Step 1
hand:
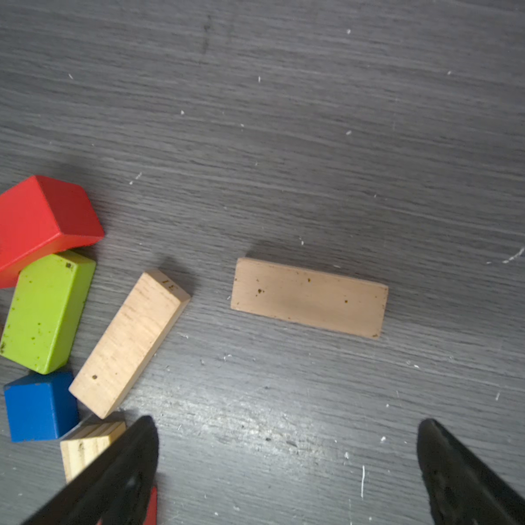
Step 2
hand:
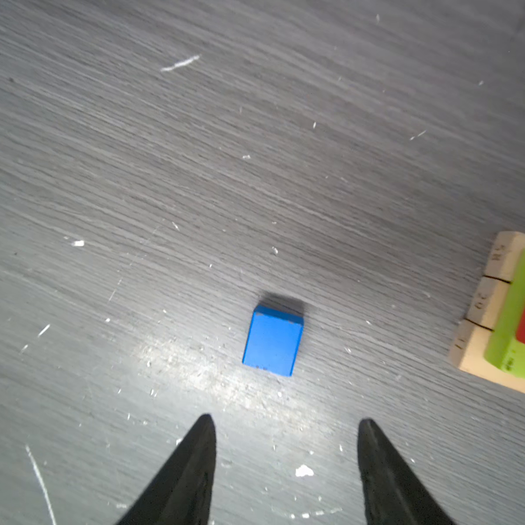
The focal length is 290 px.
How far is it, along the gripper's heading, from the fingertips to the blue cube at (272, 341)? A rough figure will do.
~0.07 meters.
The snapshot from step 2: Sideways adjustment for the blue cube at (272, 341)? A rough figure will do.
0.01 meters to the left.
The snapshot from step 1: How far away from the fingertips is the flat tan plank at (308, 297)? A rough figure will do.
~0.06 meters.
